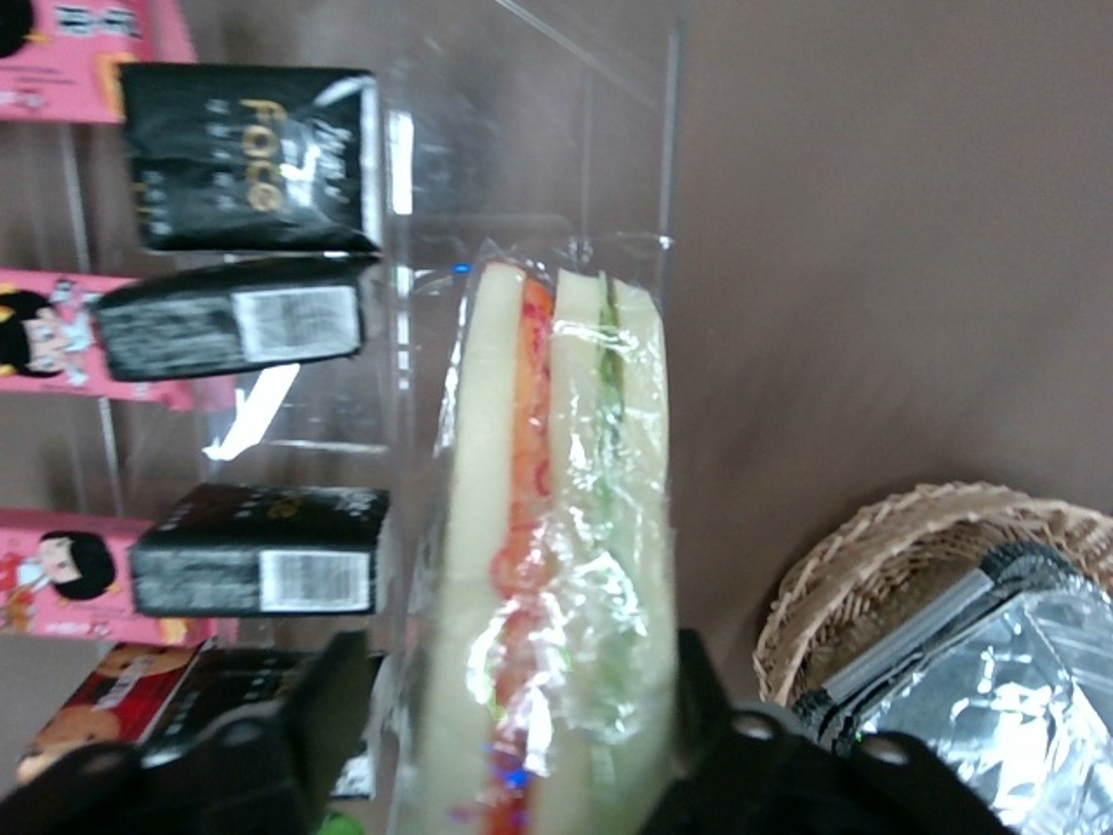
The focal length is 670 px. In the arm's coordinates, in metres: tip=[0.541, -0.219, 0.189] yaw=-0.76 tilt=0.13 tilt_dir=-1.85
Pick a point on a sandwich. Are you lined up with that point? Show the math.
Sandwich: pixel (553, 573)
Where the gripper would land: (522, 648)
Offset right in the picture ≈ 0.006 m
Offset up in the picture ≈ 0.030 m
Picture right, in the arm's axes = (cos(yaw), sin(yaw)) = (cos(-0.76), sin(-0.76)) = (0.725, -0.689)
Picture up, in the arm's axes = (-sin(yaw), cos(yaw)) = (0.689, 0.725)
Move = offset right * picture right + offset up * picture up = 0.006 * (0.725, -0.689) + 0.030 * (0.689, 0.725) = (0.025, 0.018) m
Goal = tip + move = (0.541, -0.219) + (0.025, 0.018) = (0.566, -0.201) m
Length of the move = sqrt(0.025^2 + 0.018^2) = 0.031 m
Lined up (within 0.02 m)? 0.031 >= 0.02, so no
